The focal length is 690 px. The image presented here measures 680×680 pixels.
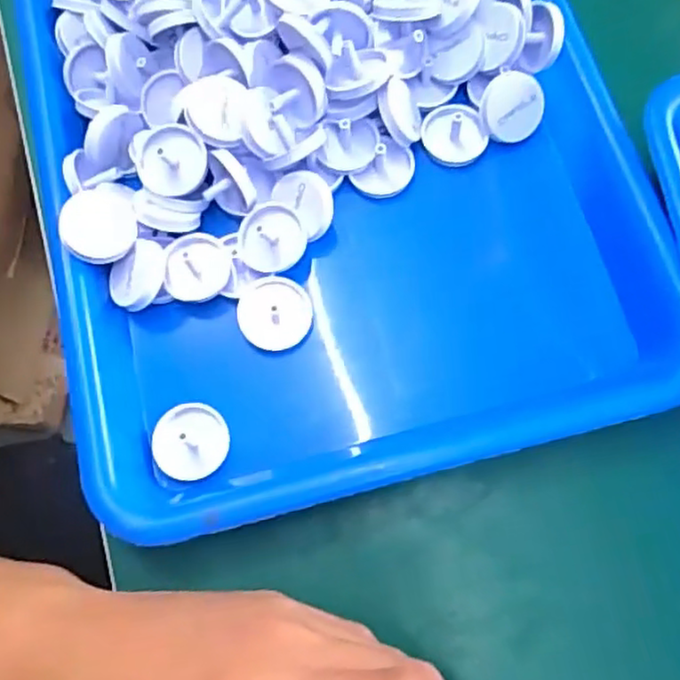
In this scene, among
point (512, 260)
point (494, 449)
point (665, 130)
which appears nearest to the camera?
point (494, 449)

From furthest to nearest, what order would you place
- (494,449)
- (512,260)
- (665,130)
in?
1. (512,260)
2. (665,130)
3. (494,449)

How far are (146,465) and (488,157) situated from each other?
0.681 ft

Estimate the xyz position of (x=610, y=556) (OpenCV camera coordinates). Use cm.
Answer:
(10.7, 8.6, 27.3)

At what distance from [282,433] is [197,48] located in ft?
0.583

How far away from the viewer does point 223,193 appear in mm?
310

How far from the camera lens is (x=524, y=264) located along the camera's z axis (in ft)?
1.099

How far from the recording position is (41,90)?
329 mm

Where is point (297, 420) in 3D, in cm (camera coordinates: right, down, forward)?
(-1.8, 3.4, 29.1)

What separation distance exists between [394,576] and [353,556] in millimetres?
18

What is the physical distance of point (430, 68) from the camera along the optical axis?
33.1 cm

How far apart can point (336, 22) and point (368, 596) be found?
244 millimetres

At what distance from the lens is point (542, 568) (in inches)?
10.65

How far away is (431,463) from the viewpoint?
0.261 metres

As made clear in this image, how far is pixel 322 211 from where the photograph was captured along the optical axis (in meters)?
0.299

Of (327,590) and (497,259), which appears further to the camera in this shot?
(497,259)

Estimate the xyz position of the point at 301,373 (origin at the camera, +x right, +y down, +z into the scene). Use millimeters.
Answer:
(-17, 15, 298)

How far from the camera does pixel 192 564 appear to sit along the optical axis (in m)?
0.269

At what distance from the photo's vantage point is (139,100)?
0.323 m

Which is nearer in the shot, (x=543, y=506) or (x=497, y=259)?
(x=543, y=506)

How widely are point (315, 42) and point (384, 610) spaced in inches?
9.35

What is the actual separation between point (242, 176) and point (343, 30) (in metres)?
0.080

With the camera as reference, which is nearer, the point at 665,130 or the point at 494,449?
the point at 494,449
